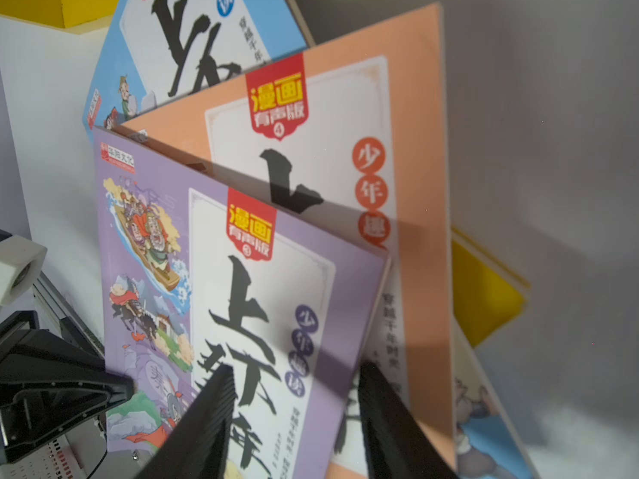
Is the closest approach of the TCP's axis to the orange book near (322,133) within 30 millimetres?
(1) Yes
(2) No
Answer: 2
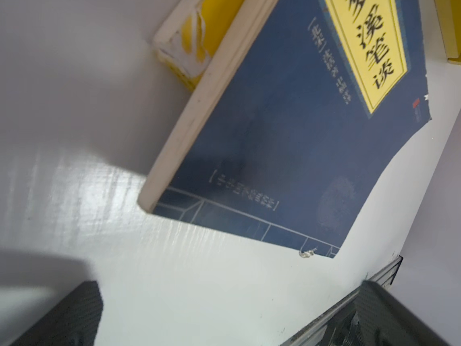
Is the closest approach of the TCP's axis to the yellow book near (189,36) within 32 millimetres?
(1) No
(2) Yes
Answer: 1
